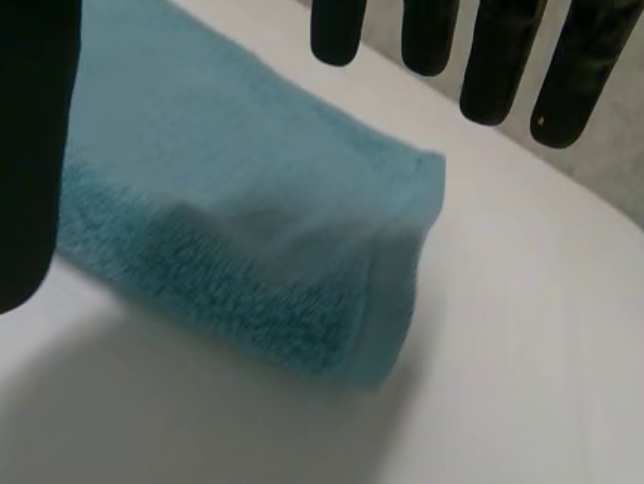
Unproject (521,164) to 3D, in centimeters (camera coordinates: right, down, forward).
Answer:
(20.4, -7.9, 60.2)

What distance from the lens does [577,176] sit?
63.7 cm

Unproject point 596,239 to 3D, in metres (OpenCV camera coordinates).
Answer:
(0.241, -0.002, 0.517)

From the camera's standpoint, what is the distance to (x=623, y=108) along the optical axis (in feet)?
1.968

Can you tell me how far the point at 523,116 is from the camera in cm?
63.6

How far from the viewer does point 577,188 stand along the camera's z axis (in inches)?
24.59

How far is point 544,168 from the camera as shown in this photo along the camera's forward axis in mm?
625

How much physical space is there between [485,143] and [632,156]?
0.159 m

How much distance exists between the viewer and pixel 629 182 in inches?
24.61

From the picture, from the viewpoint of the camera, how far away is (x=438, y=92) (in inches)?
25.59

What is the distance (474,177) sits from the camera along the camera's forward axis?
0.498 meters

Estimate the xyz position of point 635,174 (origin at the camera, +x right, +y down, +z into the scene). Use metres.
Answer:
(0.330, -0.071, 0.620)

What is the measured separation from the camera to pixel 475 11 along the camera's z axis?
607mm
